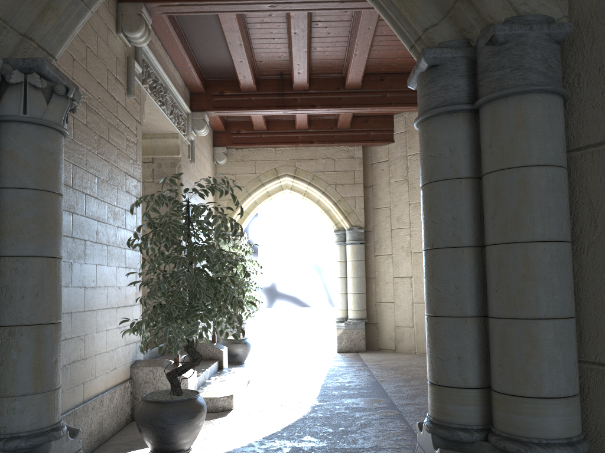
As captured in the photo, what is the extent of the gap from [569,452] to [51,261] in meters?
1.77

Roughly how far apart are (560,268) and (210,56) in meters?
4.64

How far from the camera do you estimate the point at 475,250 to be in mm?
1737

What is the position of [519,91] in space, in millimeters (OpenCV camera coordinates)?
(666, -489, 1606)

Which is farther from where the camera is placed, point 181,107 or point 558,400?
point 181,107

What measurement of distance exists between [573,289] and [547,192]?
1.02 feet

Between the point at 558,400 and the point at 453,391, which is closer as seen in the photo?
the point at 558,400

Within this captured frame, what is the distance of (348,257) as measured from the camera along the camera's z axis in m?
7.45

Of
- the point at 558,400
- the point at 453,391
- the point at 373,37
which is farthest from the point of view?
the point at 373,37

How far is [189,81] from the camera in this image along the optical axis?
18.4 ft

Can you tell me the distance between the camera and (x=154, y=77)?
4.44m

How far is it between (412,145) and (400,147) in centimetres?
19

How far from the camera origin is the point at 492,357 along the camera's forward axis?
1669mm

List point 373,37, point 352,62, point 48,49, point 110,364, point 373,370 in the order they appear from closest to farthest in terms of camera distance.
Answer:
point 48,49 < point 110,364 < point 373,37 < point 352,62 < point 373,370

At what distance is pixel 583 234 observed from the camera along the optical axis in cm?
167

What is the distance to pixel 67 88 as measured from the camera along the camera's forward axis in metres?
1.89

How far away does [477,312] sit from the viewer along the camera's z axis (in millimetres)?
1723

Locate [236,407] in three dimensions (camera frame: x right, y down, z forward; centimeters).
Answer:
(-52, 123, 410)

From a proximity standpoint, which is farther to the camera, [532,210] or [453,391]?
[453,391]

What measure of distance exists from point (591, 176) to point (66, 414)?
2622mm

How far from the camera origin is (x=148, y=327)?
119 inches

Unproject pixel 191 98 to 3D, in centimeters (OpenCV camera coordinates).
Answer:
(-126, -173, 593)

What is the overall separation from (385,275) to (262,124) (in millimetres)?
2706
